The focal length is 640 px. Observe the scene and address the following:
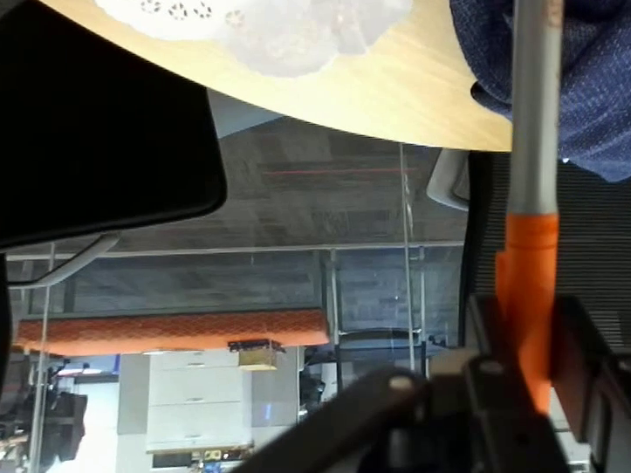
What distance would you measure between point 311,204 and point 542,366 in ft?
10.262

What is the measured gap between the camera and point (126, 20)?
440 millimetres

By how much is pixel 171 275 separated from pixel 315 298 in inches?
37.67

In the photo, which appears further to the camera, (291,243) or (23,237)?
(291,243)

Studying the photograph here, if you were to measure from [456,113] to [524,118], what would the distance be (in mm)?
443

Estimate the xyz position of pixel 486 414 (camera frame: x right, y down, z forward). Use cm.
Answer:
(2.8, 2.9, 10.0)

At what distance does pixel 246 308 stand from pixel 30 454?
2.129 m

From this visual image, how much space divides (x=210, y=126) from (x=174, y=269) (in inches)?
150.44

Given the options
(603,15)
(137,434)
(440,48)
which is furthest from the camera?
(137,434)

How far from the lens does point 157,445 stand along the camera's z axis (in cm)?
516.6

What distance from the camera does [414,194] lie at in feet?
10.156

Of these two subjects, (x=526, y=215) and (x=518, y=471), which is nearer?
(x=518, y=471)

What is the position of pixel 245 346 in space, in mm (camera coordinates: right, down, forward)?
(-454, 731, 4338)

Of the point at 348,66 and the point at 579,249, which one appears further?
the point at 579,249

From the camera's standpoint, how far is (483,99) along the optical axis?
0.460 m

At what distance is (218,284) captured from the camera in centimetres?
437.6

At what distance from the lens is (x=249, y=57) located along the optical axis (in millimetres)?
455

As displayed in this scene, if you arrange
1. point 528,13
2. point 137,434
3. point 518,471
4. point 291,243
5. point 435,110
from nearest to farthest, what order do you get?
point 518,471 < point 528,13 < point 435,110 < point 291,243 < point 137,434

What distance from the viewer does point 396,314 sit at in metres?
4.391

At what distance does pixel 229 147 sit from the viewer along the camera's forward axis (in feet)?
8.527

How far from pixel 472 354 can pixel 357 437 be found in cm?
4.3

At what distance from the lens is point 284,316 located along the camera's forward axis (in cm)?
426.9

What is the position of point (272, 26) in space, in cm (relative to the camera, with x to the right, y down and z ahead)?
(-2.6, -13.5, 42.8)
